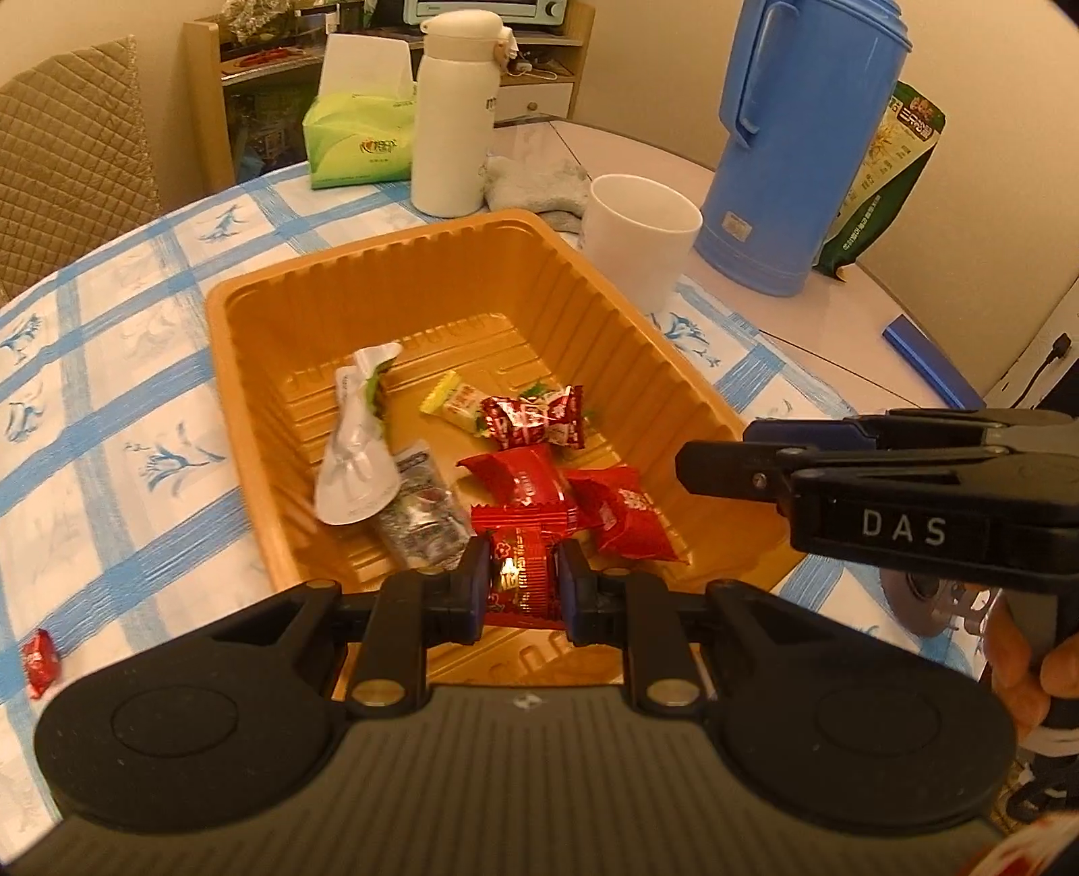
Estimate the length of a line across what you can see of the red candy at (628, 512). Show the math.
Actual span ~ 3.0 cm
Edges: (594, 529), (649, 502)
Span in pixels = sqrt((649 - 594)**2 + (529 - 502)**2) = 61 px
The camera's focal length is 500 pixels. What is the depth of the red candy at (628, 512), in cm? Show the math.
Distance from the camera = focal length * actual span / span in pixels = 500 * 3.0 / 61 = 24.6 cm
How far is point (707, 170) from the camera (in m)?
0.61
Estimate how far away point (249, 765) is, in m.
0.04
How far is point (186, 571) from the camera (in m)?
0.20
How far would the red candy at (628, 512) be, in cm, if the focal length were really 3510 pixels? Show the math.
Distance from the camera = focal length * actual span / span in pixels = 3510 * 3.0 / 61 = 172.6 cm
